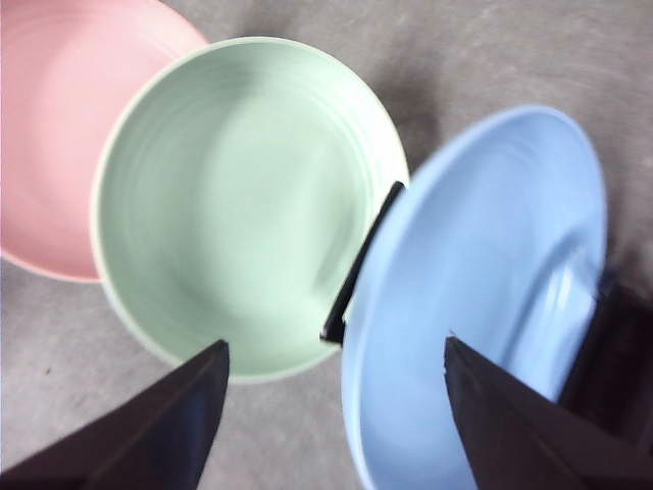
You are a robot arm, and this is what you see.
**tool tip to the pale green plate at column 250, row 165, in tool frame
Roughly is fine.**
Left: 2in / up: 1in / forward: 7in.

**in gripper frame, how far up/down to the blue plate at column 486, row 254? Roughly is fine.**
Down: 1in.

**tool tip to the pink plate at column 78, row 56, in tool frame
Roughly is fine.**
Left: 7in / up: 3in / forward: 9in.

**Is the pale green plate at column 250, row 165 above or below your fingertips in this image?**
Above.

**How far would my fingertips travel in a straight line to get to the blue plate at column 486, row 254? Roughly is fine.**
6in.

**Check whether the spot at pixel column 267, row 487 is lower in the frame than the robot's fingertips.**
Yes.

